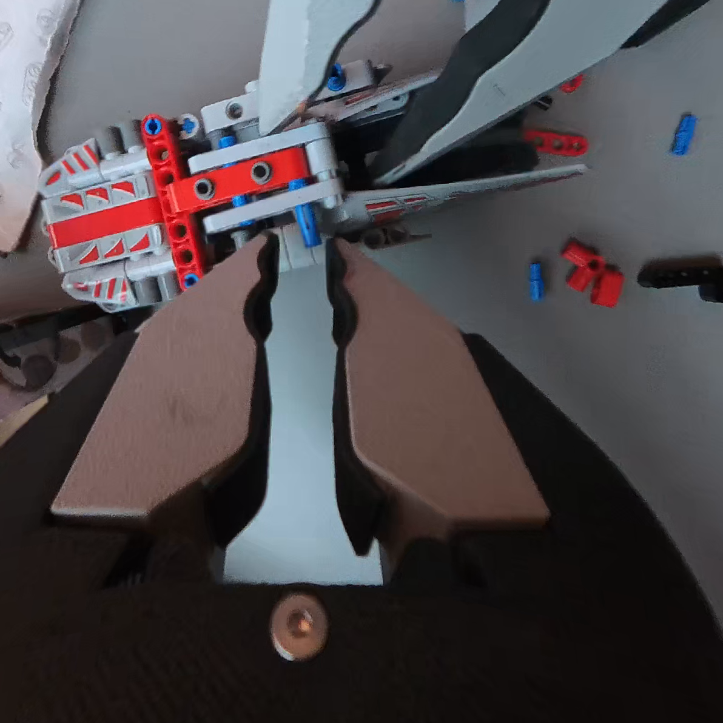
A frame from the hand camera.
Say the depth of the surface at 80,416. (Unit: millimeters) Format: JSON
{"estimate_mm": 75}
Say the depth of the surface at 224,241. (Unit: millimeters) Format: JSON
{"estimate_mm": 138}
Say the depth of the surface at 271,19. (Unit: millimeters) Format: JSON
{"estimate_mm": 92}
